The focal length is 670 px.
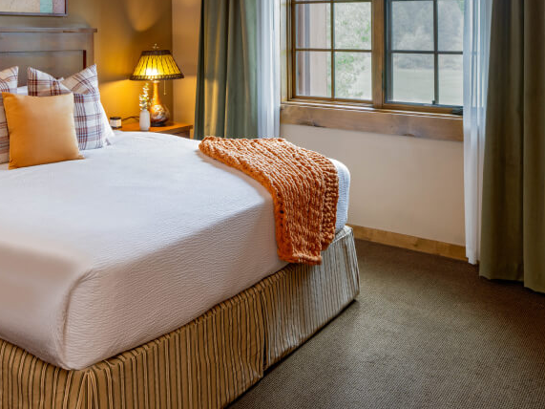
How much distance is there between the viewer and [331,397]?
2597 mm

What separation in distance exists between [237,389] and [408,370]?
0.75 m

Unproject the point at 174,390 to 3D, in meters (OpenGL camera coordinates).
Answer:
(-0.32, -0.61, -2.20)

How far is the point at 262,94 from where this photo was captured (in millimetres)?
4669

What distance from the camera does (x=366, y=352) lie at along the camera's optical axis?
2.96 metres

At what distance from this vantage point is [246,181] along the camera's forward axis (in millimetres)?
2849

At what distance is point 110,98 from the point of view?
15.2 feet

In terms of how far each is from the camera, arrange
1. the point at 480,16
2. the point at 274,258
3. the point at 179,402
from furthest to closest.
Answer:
the point at 480,16 → the point at 274,258 → the point at 179,402

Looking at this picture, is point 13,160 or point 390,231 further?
point 390,231

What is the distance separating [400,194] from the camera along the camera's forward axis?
171 inches

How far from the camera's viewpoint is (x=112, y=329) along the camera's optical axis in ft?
6.35

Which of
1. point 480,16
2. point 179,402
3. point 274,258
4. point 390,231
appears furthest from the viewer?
point 390,231

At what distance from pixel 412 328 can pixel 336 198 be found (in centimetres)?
71

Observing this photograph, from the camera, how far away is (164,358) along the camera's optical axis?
7.01 feet

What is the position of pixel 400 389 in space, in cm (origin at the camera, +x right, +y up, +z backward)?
(49, -72, -267)

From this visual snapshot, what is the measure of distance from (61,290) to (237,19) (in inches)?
125

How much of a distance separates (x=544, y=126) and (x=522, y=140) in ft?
0.51

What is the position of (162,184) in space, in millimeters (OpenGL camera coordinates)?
(-453, 81, -2747)

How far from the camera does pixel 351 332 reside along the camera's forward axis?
3.15 m

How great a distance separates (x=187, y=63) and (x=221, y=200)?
9.22 feet

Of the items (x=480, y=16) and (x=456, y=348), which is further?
(x=480, y=16)

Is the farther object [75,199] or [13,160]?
[13,160]

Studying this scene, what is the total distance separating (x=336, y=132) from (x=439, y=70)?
771 millimetres
